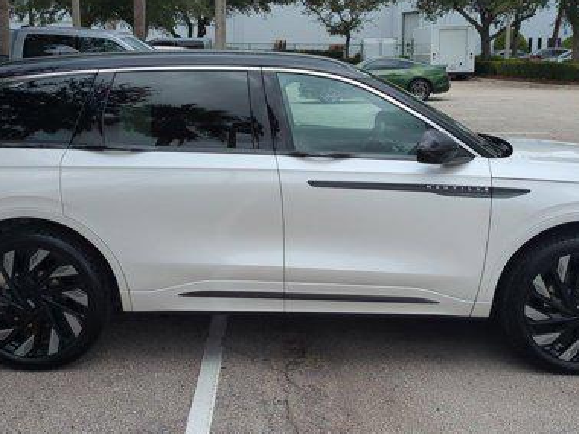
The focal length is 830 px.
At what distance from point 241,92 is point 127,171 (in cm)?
76

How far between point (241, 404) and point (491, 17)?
165ft

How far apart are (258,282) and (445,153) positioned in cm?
121

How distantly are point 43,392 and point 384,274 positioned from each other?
6.26 feet

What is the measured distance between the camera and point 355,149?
4517 mm

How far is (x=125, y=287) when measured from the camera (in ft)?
14.9

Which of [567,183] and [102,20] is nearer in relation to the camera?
[567,183]

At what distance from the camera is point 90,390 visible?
440 cm

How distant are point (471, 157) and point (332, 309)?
111 cm

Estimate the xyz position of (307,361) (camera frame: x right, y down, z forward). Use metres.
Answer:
(0.10, 0.84, 4.83)

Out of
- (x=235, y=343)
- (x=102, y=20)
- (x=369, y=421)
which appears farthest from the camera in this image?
(x=102, y=20)

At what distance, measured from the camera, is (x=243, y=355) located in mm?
4913

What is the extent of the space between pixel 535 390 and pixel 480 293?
584mm

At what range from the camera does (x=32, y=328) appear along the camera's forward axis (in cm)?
455

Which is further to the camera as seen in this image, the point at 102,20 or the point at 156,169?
the point at 102,20

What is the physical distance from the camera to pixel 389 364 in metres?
4.80

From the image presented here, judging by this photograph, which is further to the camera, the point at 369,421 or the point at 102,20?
the point at 102,20

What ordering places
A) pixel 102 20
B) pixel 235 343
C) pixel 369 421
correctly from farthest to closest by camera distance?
pixel 102 20 > pixel 235 343 > pixel 369 421

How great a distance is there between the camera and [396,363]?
482 centimetres

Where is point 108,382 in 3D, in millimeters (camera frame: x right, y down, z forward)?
(-977, 898, 4498)

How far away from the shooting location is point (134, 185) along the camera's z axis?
14.5ft

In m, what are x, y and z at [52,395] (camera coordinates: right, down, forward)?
(-1.24, 0.93, 4.34)

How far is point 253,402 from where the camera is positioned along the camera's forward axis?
427 cm
